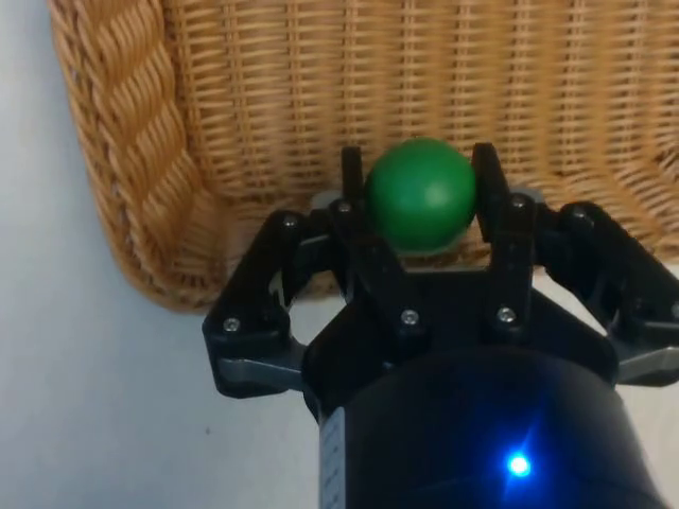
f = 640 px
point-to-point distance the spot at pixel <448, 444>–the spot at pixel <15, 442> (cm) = 34
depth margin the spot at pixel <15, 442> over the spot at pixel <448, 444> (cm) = 26
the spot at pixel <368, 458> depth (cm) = 11
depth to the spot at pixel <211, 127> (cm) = 30
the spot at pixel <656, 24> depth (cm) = 30
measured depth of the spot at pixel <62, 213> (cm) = 32
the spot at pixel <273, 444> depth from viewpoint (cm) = 39
